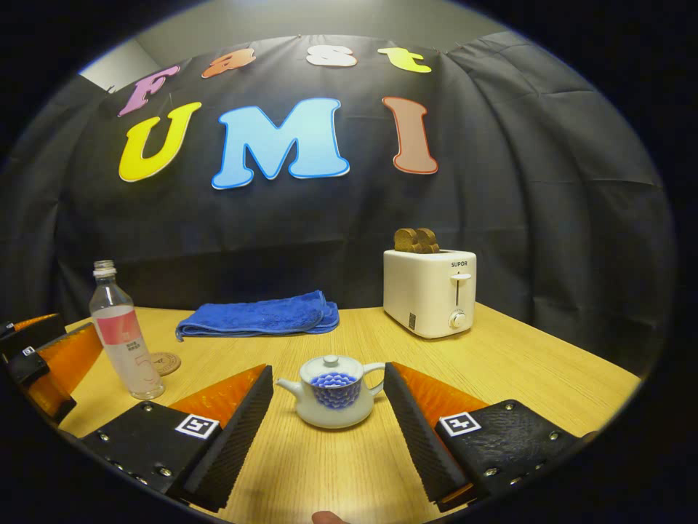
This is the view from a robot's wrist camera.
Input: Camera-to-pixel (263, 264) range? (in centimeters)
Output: 54.2 centimetres
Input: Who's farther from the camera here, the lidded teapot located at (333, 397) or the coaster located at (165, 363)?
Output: the coaster
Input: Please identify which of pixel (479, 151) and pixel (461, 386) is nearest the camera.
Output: pixel (461, 386)
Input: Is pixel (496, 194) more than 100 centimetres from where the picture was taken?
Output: no
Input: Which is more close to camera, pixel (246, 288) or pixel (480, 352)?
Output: pixel (480, 352)
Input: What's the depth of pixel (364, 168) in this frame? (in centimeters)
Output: 55.2 centimetres
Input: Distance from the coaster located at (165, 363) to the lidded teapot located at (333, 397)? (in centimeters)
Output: 29.6 centimetres
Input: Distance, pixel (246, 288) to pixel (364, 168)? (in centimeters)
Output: 46.4 centimetres
